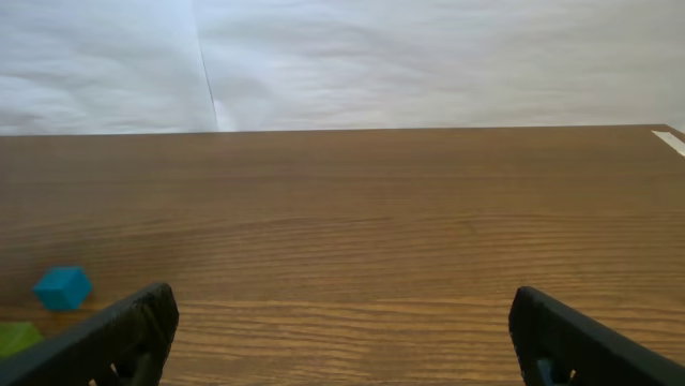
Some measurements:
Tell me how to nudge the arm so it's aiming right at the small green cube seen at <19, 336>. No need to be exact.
left by 240 mm, then down by 139 mm
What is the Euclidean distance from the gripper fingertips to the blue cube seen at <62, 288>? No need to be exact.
316 mm
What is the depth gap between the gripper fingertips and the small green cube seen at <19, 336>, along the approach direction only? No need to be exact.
101 mm
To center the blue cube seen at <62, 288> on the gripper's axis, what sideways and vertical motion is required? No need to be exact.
left by 243 mm, then down by 138 mm
